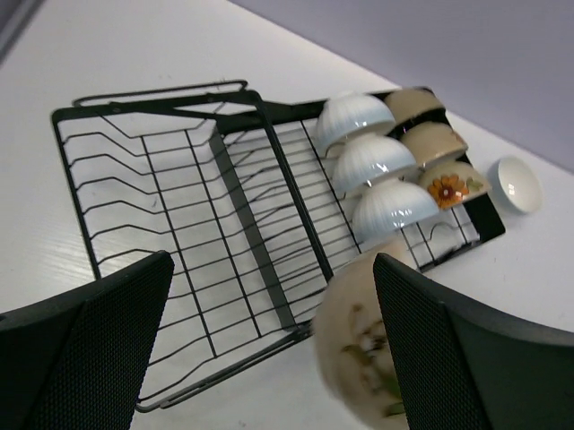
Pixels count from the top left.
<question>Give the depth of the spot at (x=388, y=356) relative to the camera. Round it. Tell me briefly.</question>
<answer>From the lens, the spot at (x=388, y=356) is about 0.17m away.</answer>
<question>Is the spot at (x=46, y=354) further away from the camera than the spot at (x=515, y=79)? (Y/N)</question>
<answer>N</answer>
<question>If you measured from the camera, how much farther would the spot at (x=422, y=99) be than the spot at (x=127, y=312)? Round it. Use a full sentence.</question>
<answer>In this image, the spot at (x=422, y=99) is behind the spot at (x=127, y=312) by roughly 0.43m.</answer>
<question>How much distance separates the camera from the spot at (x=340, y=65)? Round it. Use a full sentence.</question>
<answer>The distance between the camera and the spot at (x=340, y=65) comes out to 0.64m.</answer>
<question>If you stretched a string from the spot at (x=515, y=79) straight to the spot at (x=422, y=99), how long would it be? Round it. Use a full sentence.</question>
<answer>The straight-line distance between the spot at (x=515, y=79) and the spot at (x=422, y=99) is 0.23m.</answer>
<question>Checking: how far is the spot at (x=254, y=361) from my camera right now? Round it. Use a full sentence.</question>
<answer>The camera sees the spot at (x=254, y=361) at a depth of 0.31m.</answer>
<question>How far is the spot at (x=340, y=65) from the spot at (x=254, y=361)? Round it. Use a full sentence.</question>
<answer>Measured point to point, the spot at (x=340, y=65) and the spot at (x=254, y=361) are 0.54m apart.</answer>
